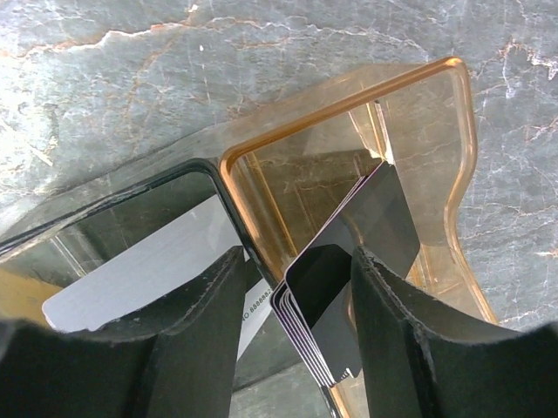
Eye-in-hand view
Input: How far into the scene is pixel (x=367, y=355), counting from the camera? In centimetres, please. A rough figure will do.
Output: I'd estimate 11 centimeters.
Input: camera to pixel (x=247, y=336) distance pls
In centimetres, please. A rough figure will do.
Output: Approximately 18 centimeters.
Input: I'd like the distance from the camera to pixel (x=83, y=244). In centimetres, please. A rough figure will do.
Output: Somewhere near 18 centimeters.
Input: Depth reading at pixel (x=552, y=156)? In centimetres, please. A rough figure will do.
Output: Maybe 21 centimeters.
